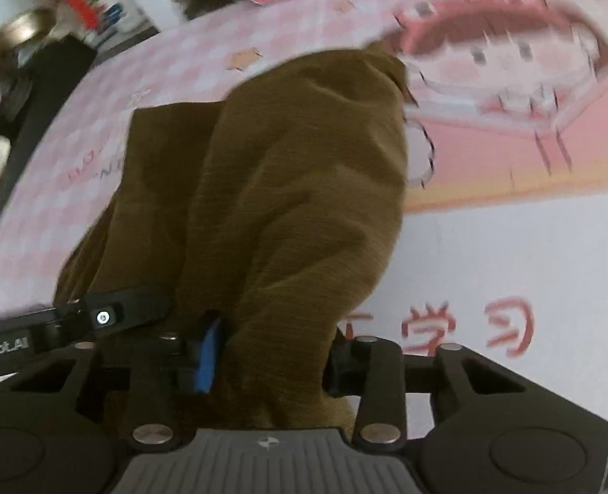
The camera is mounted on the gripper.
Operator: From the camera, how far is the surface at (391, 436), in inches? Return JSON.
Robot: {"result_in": 2.3}
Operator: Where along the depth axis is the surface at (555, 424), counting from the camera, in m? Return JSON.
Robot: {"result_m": 0.055}
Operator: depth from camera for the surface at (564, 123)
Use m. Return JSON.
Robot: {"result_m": 0.180}
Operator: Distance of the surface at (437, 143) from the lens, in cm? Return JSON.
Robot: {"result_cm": 20.8}
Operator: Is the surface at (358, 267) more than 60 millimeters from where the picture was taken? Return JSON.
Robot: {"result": true}
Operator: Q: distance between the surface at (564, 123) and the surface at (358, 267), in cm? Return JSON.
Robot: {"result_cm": 17.0}
